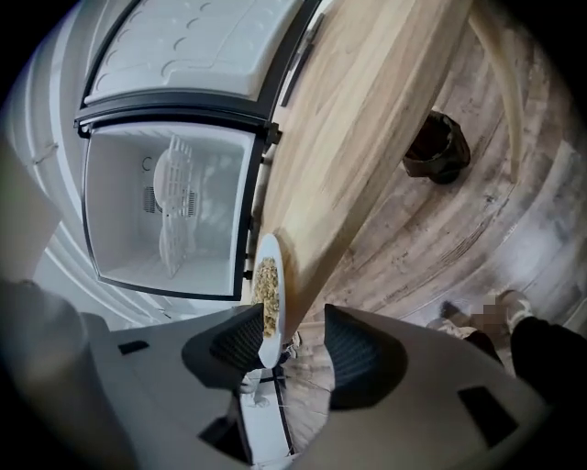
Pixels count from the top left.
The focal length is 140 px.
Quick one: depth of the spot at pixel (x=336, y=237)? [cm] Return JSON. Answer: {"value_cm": 7.2}
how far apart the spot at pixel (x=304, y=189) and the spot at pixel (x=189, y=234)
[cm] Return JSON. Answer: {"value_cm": 49.1}
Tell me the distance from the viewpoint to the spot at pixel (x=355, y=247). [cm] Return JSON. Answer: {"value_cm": 88.9}
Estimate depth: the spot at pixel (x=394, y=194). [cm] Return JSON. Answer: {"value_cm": 65.7}
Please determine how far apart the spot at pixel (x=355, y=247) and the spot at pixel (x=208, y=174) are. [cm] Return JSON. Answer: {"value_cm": 90.1}
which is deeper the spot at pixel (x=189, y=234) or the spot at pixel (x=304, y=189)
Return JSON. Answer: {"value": "spot at pixel (x=189, y=234)"}
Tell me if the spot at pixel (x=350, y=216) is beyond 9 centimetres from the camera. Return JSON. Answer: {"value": false}
